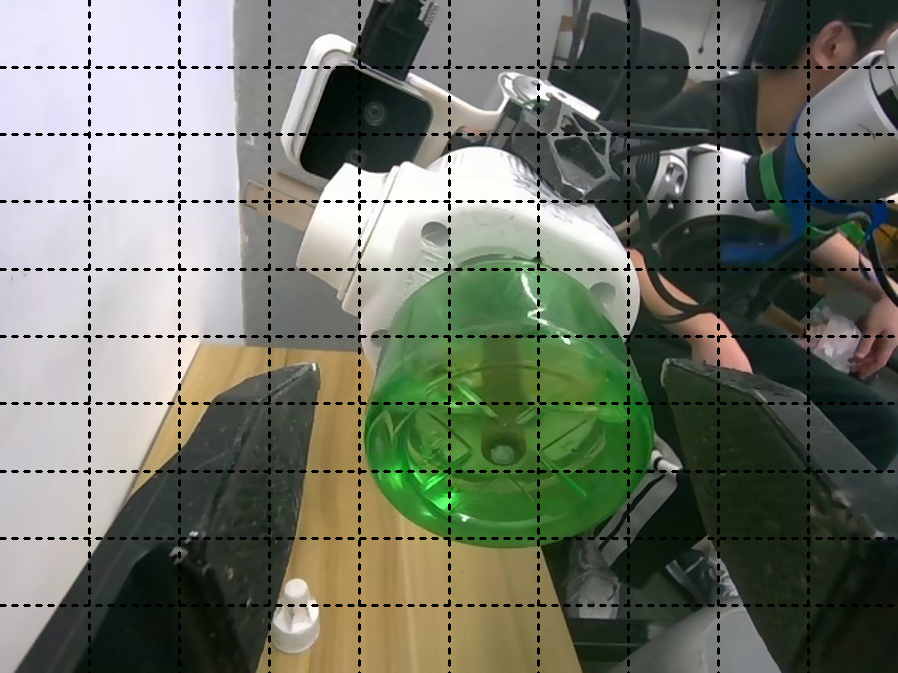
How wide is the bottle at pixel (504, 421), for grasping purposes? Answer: 4.3cm
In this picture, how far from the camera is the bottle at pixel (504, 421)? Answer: 8.7cm
